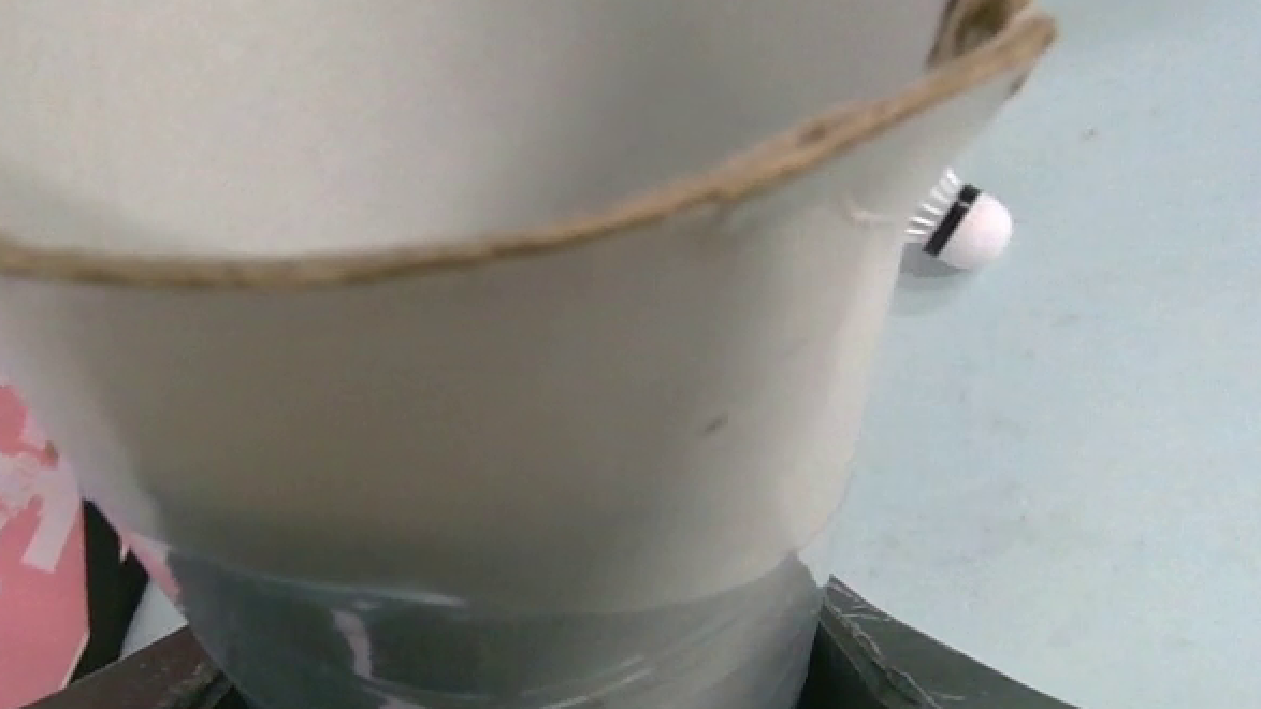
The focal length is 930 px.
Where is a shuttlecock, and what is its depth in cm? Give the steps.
Pixel: (959, 230)
Endpoints: (941, 260), (982, 195)
Span in pixels = sqrt((982 - 941)^2 + (260 - 195)^2) = 77 px
Actual span ≈ 2.6 cm
Depth = focal length * actual span / span in pixels = 930 * 2.6 / 77 = 31.4 cm
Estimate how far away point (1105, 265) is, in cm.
31.5
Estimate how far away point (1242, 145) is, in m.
0.300
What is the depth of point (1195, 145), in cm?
30.6
